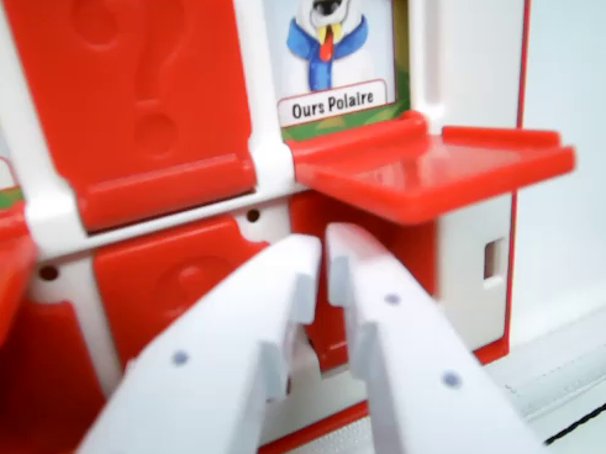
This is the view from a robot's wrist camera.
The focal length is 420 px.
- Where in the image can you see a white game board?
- 473,26
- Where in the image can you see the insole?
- insole not found
